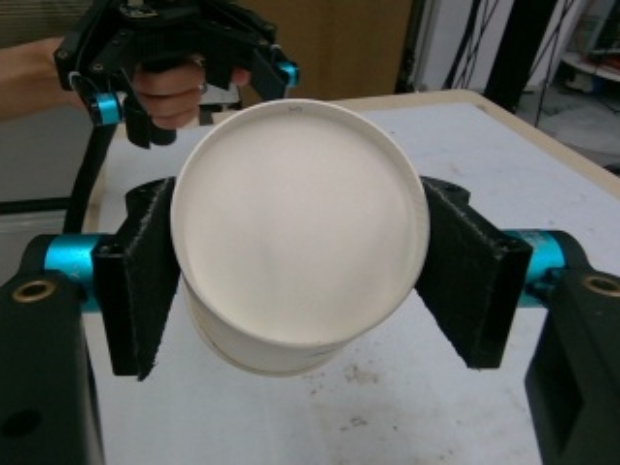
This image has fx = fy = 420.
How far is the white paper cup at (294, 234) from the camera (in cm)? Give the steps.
Actual span ≈ 5.6 cm
Opposite edges: (217, 128), (364, 331)
Apparent span = √((364 − 217)² + (331 − 128)²) = 251 px
Distance = focal length × actual span ÷ apparent span = 420 × 5.6 ÷ 251 = 9.4 cm
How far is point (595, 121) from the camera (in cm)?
214.1
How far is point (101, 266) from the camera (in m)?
0.074
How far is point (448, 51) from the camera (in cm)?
196.6
